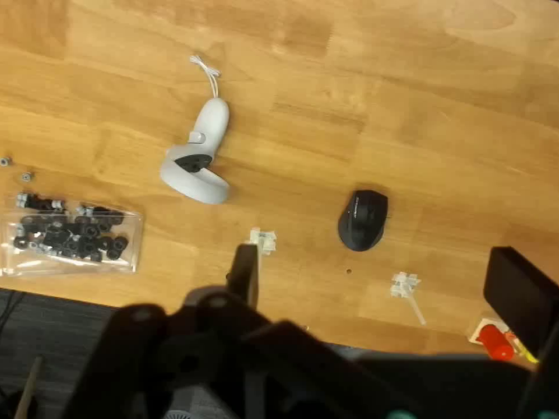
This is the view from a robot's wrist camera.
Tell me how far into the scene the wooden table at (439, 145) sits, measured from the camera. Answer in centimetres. About 61.3 cm
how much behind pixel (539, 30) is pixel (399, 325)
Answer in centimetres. About 19.2 cm
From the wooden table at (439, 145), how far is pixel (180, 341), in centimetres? About 57.9 cm
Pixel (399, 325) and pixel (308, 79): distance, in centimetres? About 45.1 cm
